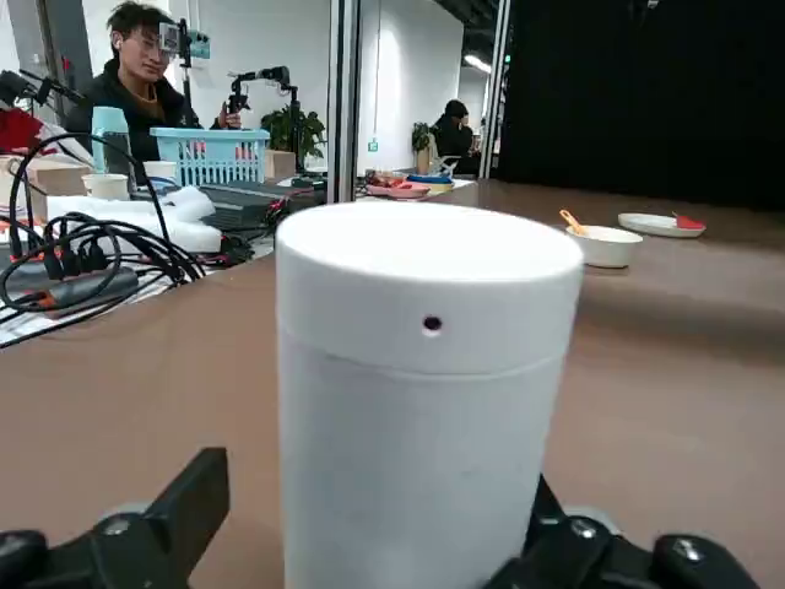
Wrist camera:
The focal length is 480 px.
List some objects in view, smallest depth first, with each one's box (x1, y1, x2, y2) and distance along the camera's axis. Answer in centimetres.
1. white cylindrical container: [276, 202, 583, 589], 7.1 cm
2. white bowl: [567, 226, 643, 269], 74.3 cm
3. white paper cup: [82, 174, 129, 200], 82.7 cm
4. cardboard box: [0, 155, 92, 220], 82.9 cm
5. light blue bottle: [92, 107, 136, 194], 99.6 cm
6. white plate: [618, 214, 705, 238], 106.4 cm
7. white paper cup: [144, 161, 178, 182], 112.2 cm
8. blue plastic basket: [151, 128, 270, 185], 117.7 cm
9. pink plate: [367, 185, 429, 199], 138.2 cm
10. cardboard box: [265, 150, 297, 182], 149.6 cm

